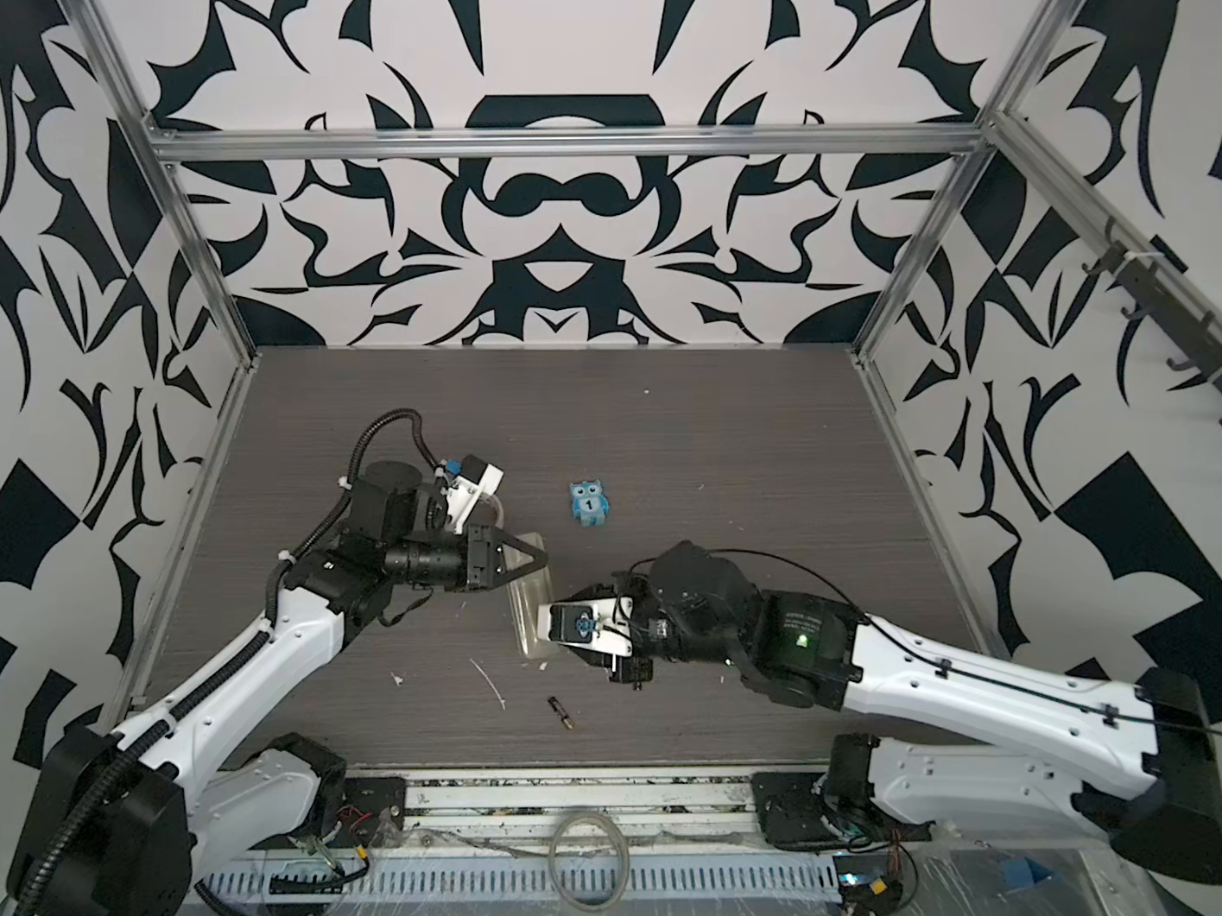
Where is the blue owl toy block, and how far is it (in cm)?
(589, 500), 100.4 cm
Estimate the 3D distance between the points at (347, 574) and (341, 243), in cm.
68.3
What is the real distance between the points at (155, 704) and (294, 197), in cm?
79.5
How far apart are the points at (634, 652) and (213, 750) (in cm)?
35.3
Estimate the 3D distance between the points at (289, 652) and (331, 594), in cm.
7.2
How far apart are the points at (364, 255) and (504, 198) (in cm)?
26.0
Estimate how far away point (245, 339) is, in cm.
123.8
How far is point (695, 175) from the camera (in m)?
1.002
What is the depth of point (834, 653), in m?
0.505
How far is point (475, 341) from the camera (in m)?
1.264
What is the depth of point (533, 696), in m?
0.840
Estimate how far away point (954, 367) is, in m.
1.032
